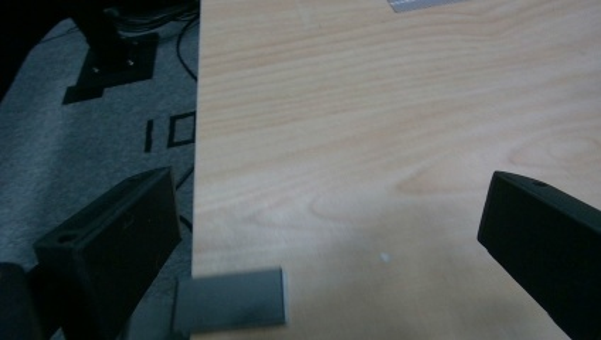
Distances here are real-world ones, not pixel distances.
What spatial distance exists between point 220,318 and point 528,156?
160 millimetres

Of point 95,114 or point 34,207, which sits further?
point 95,114

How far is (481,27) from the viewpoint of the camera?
20.6 cm

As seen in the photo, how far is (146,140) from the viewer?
40.29 inches

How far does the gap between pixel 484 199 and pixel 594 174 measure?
52mm

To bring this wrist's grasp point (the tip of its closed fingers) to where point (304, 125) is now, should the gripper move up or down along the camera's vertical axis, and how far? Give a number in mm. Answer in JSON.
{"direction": "up", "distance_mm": 33}

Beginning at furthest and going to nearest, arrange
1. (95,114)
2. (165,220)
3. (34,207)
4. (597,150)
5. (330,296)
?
(95,114), (34,207), (597,150), (330,296), (165,220)

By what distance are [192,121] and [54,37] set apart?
1.022 m

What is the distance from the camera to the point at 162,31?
4.509ft

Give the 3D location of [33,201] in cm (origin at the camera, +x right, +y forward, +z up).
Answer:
(-82.8, 94.5, -9.8)

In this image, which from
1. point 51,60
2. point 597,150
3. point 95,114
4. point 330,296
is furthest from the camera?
point 51,60

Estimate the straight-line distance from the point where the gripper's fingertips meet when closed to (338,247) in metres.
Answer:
0.035

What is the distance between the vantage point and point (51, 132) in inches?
43.39

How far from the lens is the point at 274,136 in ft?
0.571

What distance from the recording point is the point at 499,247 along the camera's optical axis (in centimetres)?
8.5

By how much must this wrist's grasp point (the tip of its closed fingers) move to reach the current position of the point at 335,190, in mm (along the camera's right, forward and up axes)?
(7, 37, -2)

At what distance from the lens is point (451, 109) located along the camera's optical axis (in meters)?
0.170

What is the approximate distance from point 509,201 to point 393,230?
0.201ft

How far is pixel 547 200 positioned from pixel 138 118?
3.978 ft

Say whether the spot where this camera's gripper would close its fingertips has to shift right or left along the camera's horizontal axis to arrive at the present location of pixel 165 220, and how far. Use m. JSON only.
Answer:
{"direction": "left", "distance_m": 0.045}

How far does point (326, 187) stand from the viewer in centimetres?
15.2

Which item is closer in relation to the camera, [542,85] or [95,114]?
[542,85]

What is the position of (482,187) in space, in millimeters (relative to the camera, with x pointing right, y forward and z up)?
(85, 143, -8)

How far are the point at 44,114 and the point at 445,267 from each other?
148.6cm

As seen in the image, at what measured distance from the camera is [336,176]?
0.155 m

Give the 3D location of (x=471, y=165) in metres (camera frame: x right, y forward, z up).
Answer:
(0.083, 0.150, 0.003)

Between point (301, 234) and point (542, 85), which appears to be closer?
point (301, 234)
